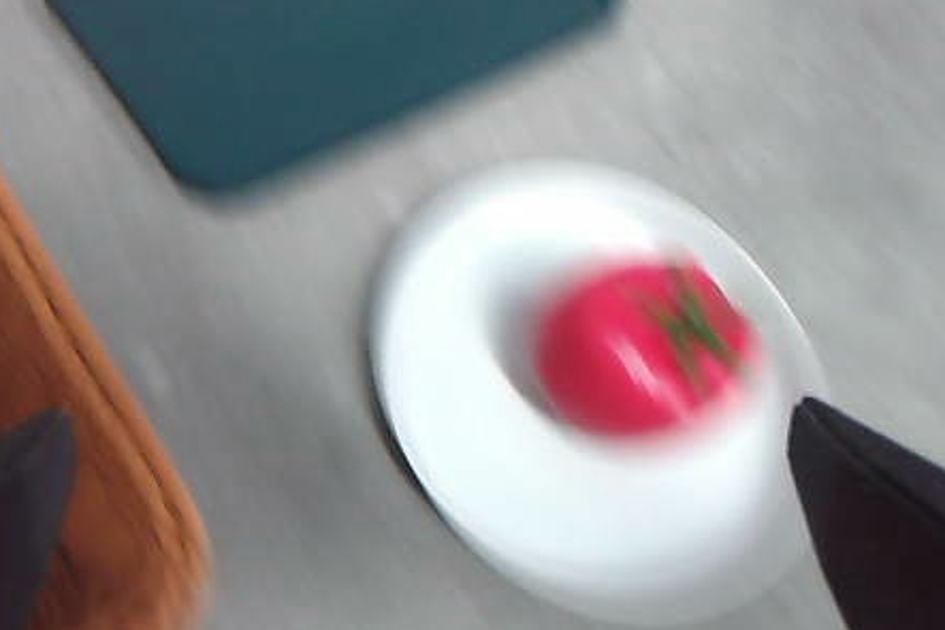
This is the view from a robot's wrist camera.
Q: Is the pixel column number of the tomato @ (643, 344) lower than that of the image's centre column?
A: No
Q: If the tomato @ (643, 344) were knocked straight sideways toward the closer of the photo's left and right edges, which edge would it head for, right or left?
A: Right
